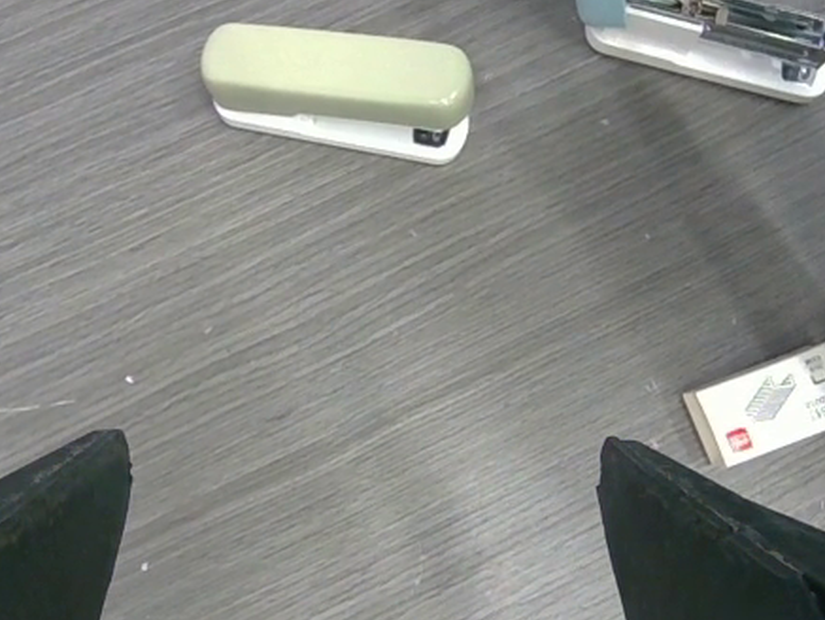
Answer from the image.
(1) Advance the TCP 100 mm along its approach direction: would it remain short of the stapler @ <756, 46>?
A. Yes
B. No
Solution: A
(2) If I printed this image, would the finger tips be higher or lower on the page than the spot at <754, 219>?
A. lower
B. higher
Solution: A
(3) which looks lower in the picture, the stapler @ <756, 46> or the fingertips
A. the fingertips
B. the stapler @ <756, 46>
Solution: A
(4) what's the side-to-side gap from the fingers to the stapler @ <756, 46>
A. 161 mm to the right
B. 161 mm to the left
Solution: A
